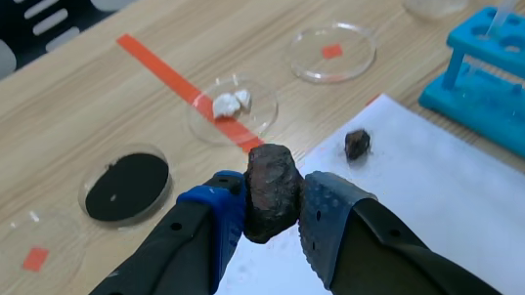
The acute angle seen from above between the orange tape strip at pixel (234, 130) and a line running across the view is 49 degrees.
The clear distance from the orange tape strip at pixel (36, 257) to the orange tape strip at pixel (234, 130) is 19 cm.
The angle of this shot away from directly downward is 40 degrees.
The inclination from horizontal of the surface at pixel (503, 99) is 1 degree.
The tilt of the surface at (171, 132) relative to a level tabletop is 0 degrees.
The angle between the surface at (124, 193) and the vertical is 87 degrees.
